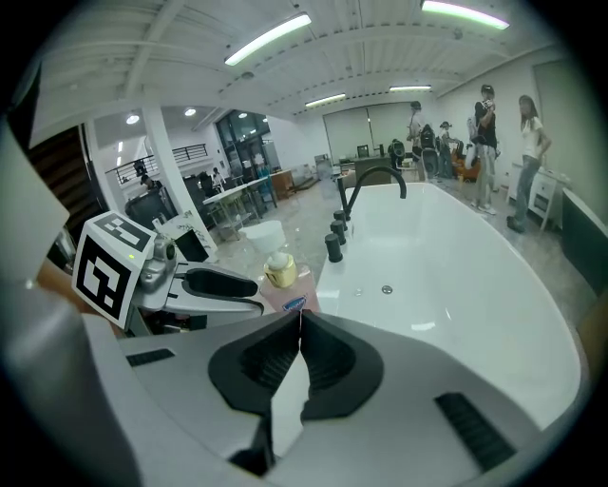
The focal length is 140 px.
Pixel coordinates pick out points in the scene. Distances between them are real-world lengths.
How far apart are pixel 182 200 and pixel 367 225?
240.8 centimetres

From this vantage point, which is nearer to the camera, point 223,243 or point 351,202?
point 351,202

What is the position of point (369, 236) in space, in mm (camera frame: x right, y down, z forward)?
(583, -15, 1238)

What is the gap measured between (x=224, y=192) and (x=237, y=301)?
2.728 metres

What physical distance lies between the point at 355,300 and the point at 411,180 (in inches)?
119.23

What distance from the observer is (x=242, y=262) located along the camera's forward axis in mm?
1721

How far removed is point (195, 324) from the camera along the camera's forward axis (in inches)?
3.94

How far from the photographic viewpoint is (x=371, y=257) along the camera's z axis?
1.057m

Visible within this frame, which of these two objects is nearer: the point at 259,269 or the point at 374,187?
the point at 374,187

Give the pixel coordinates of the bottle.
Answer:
(282, 271)

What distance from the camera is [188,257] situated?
1413 mm

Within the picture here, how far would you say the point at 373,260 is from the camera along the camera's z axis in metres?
1.026

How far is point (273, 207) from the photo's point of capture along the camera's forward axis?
138.93 inches

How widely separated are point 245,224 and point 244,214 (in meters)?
0.220

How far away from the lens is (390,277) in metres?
0.849

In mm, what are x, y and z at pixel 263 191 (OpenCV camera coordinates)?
(-1096, -1225, 3604)

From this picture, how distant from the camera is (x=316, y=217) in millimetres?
2346

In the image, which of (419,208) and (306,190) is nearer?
(419,208)
